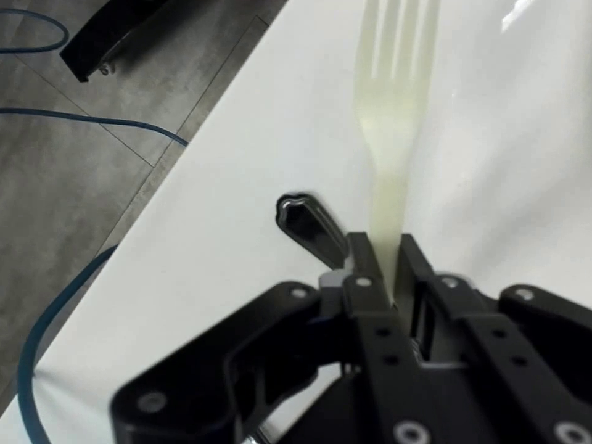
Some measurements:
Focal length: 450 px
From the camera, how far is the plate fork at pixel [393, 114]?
17.2cm
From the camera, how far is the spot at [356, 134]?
20.9cm
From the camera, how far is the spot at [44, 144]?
124.5cm
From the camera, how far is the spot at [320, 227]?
22.4cm
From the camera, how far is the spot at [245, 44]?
105.4cm
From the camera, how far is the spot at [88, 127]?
120.2cm
